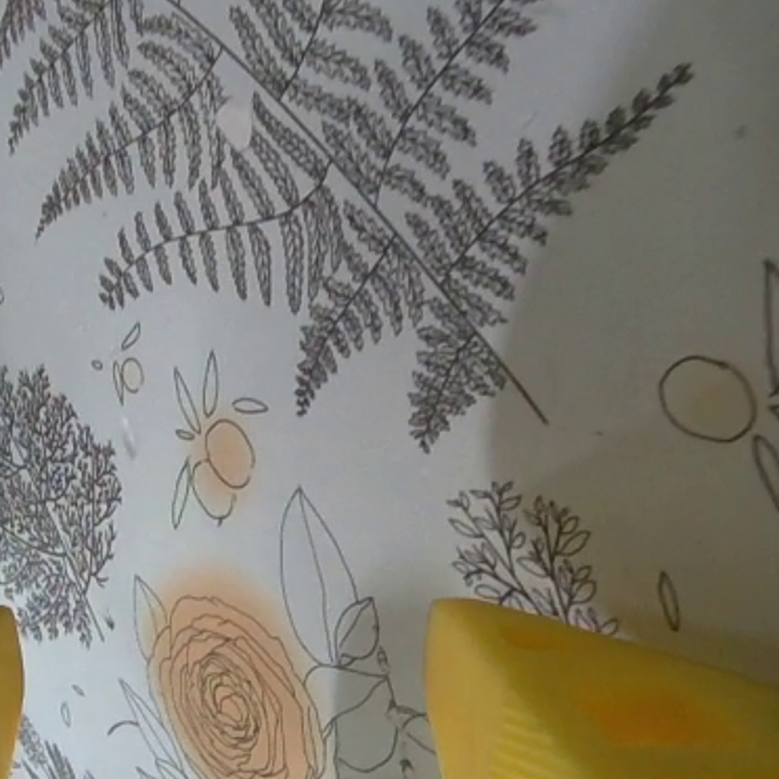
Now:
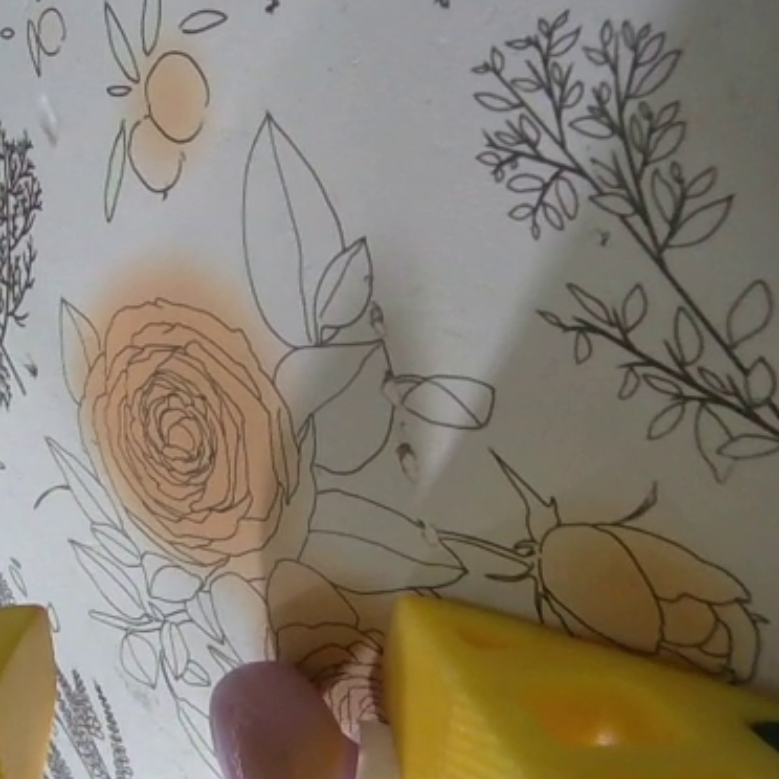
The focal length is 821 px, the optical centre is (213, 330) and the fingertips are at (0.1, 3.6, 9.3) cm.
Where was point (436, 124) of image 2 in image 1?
[422, 531]
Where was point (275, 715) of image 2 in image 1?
out of view
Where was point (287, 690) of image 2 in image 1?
out of view
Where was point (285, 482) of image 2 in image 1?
[314, 766]
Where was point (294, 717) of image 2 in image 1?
out of view
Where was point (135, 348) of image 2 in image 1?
[194, 630]
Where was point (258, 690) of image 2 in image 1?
out of view
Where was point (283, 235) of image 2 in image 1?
[311, 578]
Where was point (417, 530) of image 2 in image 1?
out of view
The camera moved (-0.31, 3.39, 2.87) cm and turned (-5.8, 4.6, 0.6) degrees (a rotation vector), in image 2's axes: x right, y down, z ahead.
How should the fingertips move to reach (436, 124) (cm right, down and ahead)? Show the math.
Match in image 1: (422, 531)
Lens distortion: small
Corrected for the turn = (422, 531) rotated by (5.8, -4.6, -0.6) degrees = (351, 440)
Parallax in y = 440 - 124 = 316 px
Pixels from centre = 440 - 330 = 110 px
Depth = (focal length * move down - pixels from centre * move ahead) / parallax = (821 * 3.39 - 110 * 2.87) / 316 = (2783.19 - 315.7) / 316 = 2467.49 / 316 = 7.8 cm
Right of the camera = (x - centre x) * depth / focal length = (436 - 213) * 7.8 / 821 = 2.1 cm
Down from the camera = (y - centre y) * depth / focal length = (124 - 330) * 7.8 / 821 = -2.0 cm
Offset = (right, down, depth) - fingertips = (2.1, -2.0, 7.8) - (0.1, 3.6, 9.3) = (2.0, -5.6, -1.5) cm
Would closing now pinch that exact spot? no
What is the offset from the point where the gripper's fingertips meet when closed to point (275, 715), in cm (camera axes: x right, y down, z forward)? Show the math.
Match in image 1: out of view, so can't triangulate
Depth by eye: about 9.5 cm
Right of the camera = (x - centre x) * depth / focal length = (275 - 213) * 9.5 / 821 = 0.7 cm
Down from the camera = (y - centre y) * depth / focal length = (715 - 330) * 9.5 / 821 = 4.5 cm
Offset = (right, down, depth) - fingertips = (0.7, 4.5, 9.5) - (0.1, 3.6, 9.3) = (0.6, 0.9, 0.2) cm
Would closing now pinch that exact spot? yes
